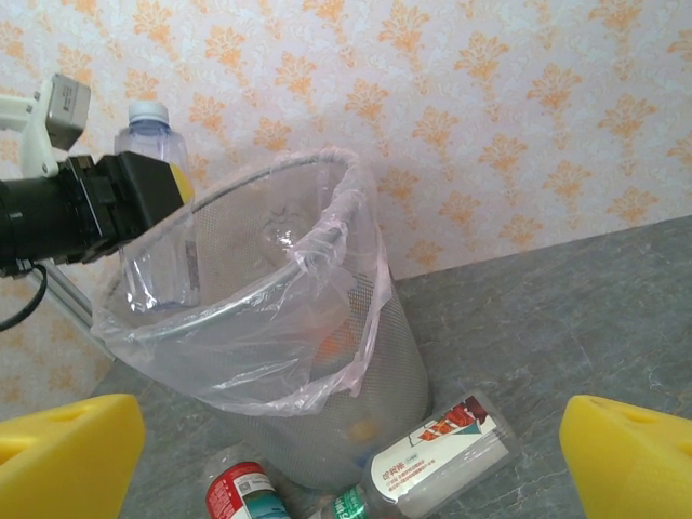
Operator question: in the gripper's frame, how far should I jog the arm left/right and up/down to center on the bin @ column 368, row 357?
right: 13 mm, down: 144 mm

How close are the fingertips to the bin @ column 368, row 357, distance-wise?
243 mm

